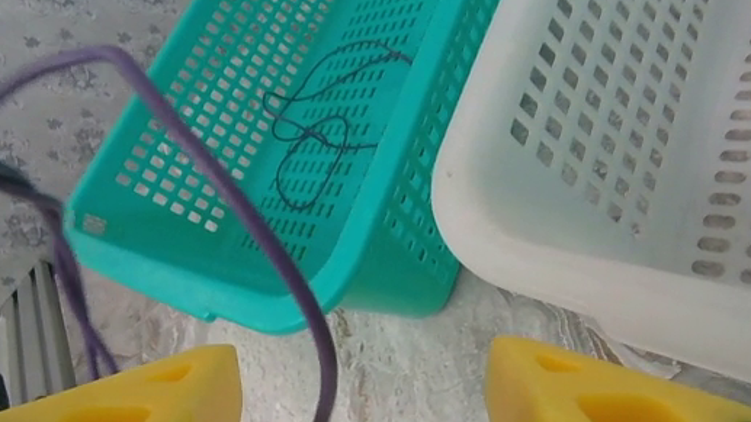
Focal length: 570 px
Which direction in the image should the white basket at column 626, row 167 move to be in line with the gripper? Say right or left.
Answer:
Left
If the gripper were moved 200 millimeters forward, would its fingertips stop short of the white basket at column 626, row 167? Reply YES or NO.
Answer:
NO
